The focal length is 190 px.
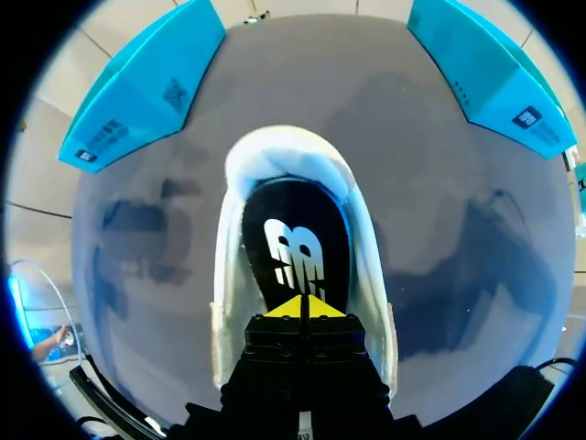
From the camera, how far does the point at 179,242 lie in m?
0.189

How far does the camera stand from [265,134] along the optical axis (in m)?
0.062

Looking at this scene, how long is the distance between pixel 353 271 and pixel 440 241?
0.131 m

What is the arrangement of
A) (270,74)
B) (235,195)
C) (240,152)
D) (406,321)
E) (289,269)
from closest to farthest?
(240,152) → (235,195) → (289,269) → (406,321) → (270,74)

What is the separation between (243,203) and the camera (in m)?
0.092

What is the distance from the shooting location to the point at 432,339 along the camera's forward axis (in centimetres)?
15.2

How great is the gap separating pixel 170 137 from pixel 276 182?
249mm

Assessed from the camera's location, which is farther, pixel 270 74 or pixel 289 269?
pixel 270 74

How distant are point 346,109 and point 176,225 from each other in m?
0.239

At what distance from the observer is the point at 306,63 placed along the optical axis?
7.95 inches

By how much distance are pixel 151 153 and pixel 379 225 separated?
330mm

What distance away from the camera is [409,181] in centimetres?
17.3

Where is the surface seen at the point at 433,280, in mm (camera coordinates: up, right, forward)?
(-55, 130, 160)

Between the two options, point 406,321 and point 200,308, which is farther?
point 200,308

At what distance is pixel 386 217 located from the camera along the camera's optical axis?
0.171 m

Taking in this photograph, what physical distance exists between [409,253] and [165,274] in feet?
0.911

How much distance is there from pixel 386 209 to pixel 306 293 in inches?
4.42

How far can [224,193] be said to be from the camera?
0.621 ft

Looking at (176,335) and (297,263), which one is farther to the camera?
(176,335)

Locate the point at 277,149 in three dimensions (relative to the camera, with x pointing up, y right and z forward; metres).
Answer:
(0.027, -0.010, 0.065)

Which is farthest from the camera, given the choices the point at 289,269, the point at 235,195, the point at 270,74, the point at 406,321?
the point at 270,74

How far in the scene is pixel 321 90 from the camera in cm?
19.4

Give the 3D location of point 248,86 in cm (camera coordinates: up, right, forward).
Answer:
(18.9, -7.8, 20.5)
